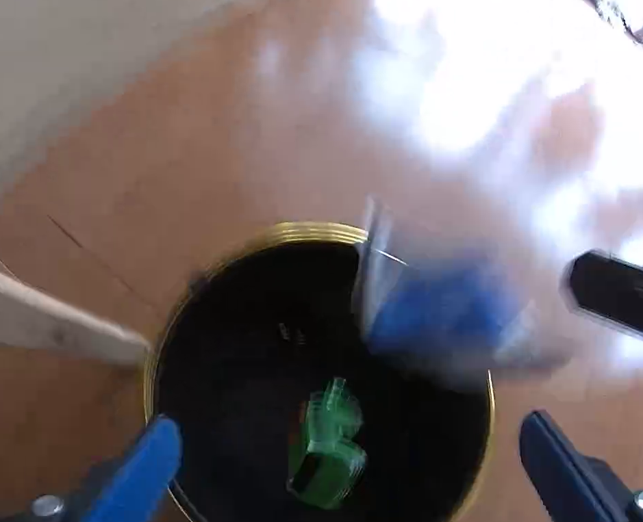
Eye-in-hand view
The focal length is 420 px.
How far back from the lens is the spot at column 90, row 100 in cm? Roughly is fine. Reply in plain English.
The estimated depth of the spot at column 90, row 100 from the camera is 11 cm.
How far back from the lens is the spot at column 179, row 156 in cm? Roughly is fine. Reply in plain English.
The estimated depth of the spot at column 179, row 156 from the camera is 66 cm.
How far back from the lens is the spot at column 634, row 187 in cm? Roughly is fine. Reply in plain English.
The estimated depth of the spot at column 634, row 187 from the camera is 103 cm.
